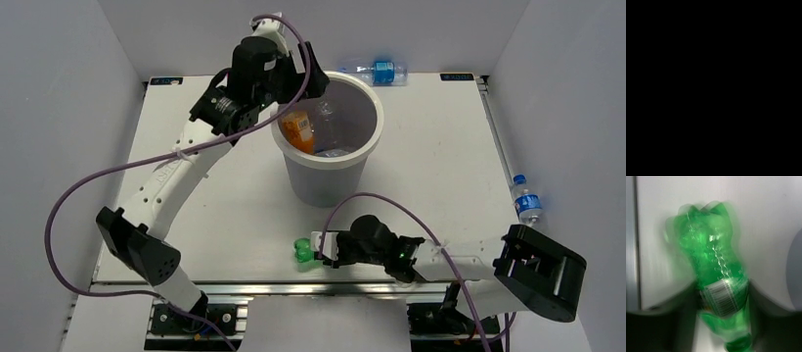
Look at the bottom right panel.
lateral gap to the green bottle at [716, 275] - left 0.5cm
